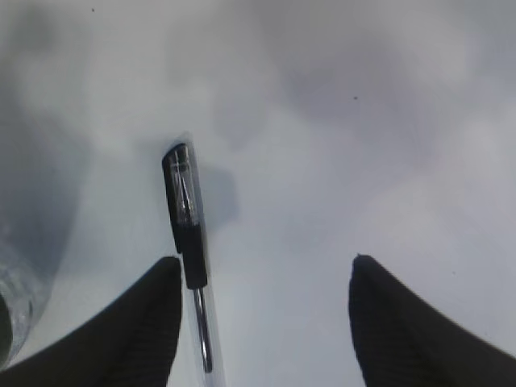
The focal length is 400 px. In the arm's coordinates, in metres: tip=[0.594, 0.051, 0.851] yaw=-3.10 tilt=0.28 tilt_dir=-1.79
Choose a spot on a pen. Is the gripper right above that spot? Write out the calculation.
Pen: pixel (183, 195)
Going straight down, the gripper lands at: (252, 229)
Gap right in the image ≈ -0.032 m
Gap up in the image ≈ 0.017 m
Image right, in the arm's axes = (cos(yaw), sin(yaw)) = (cos(-3.10), sin(-3.10)) = (-0.999, -0.042)
Image up, in the arm's axes = (-sin(yaw), cos(yaw)) = (0.042, -0.999)
Move = gap right × image right + gap up × image up = -0.032 × (-0.999, -0.042) + 0.017 × (0.042, -0.999) = (0.033, -0.016) m
Goal = tip + move = (0.594, 0.051) + (0.033, -0.016) = (0.627, 0.035) m
Length of the move = √(0.033² + (-0.016)²) = 0.037 m
Lined up (within 0.02 m)? 0.037 ≥ 0.02, so no
